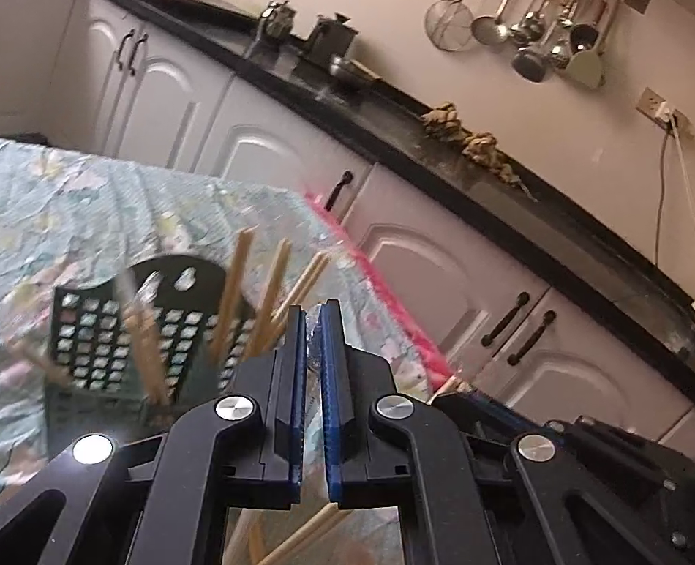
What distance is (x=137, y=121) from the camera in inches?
42.51

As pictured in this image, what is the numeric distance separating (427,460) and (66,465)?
59 mm

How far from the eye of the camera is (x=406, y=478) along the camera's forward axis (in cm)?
6.9

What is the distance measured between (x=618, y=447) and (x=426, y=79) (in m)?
1.27

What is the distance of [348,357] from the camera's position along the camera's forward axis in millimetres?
101

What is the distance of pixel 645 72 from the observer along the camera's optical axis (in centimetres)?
94.5

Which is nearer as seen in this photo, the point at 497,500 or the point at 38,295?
the point at 497,500

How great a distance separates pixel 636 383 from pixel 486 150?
2.172 ft

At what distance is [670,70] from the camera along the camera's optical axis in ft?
2.98

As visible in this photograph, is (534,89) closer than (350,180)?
No

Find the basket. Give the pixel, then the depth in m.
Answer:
(102, 341), 0.286 m

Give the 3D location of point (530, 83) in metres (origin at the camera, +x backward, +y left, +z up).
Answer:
(-1.108, -0.528, 0.536)

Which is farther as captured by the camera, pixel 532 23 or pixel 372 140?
pixel 532 23

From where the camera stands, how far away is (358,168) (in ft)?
2.70

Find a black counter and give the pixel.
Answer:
(380, 114)

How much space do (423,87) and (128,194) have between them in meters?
0.98

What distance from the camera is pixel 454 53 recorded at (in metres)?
1.17

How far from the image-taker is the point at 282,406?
84mm

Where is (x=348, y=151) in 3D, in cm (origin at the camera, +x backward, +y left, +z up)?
(-82.0, -0.4, 24.5)
